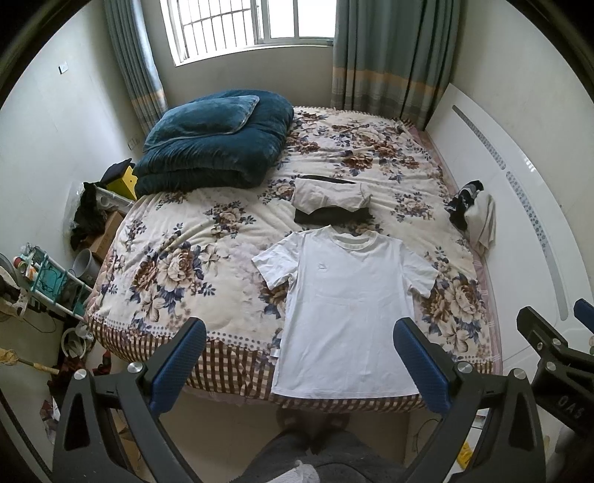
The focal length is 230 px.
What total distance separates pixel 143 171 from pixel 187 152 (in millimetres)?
309

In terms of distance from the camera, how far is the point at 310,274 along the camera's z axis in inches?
22.03

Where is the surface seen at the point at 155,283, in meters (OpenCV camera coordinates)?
(-0.433, 0.103, 0.573)

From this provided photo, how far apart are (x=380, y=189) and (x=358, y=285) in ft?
1.26

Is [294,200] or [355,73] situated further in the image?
[355,73]

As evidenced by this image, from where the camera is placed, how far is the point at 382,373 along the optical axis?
0.41m

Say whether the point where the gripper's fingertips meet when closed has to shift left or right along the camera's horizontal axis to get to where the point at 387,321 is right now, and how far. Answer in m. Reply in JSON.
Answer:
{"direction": "right", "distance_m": 0.204}

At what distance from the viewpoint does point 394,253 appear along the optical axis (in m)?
0.59

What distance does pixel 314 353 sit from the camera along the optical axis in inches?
17.59

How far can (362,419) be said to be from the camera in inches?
25.22

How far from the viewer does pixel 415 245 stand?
60.7 centimetres

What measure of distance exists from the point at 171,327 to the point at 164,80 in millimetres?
2271

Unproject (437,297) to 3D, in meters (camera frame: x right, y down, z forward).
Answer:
(0.370, 0.130, 0.518)

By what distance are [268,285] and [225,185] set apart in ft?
1.42

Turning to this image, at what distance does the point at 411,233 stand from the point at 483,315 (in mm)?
347

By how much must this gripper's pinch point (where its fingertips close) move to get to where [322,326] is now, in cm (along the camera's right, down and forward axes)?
(4.9, 13.7, 35.1)

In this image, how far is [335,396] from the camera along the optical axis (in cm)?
39.5

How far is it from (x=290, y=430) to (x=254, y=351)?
37.4 centimetres

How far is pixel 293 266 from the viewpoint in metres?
0.57

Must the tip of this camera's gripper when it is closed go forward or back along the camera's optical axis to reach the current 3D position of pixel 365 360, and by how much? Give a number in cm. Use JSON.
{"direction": "forward", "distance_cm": 30.2}

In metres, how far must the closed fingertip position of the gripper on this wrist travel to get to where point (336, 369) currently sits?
0.38

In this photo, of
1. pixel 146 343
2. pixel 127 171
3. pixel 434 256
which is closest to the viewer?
pixel 146 343

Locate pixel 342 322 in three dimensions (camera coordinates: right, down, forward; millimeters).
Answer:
(95, 165, 484)

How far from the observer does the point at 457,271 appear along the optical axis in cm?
56.0

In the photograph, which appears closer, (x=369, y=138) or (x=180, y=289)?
(x=180, y=289)

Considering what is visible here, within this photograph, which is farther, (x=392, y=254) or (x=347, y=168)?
(x=347, y=168)

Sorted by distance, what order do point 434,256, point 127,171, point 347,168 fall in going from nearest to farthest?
point 434,256
point 347,168
point 127,171
